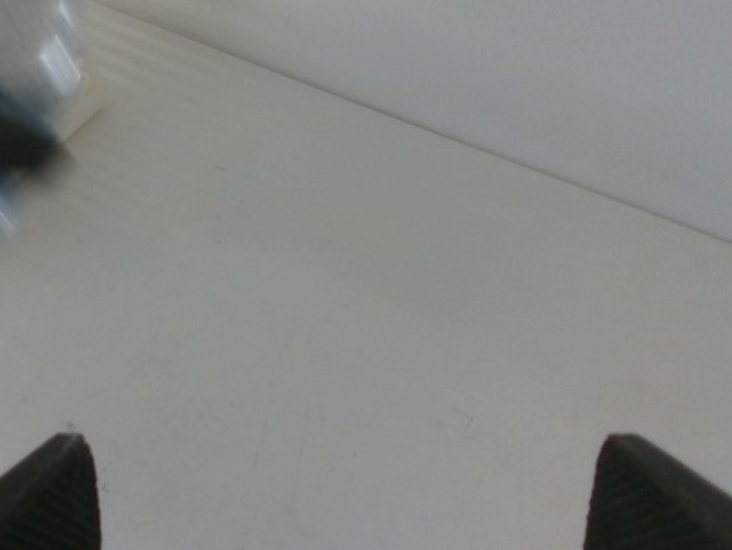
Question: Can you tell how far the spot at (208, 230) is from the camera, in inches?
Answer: 23.0 inches

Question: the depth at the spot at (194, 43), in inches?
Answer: 28.0 inches

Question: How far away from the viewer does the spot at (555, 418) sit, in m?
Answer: 0.510 meters

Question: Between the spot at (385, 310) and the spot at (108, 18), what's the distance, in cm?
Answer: 40.5 centimeters

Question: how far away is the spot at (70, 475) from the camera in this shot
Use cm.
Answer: 10.2 centimeters

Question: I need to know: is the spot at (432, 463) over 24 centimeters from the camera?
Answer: Yes

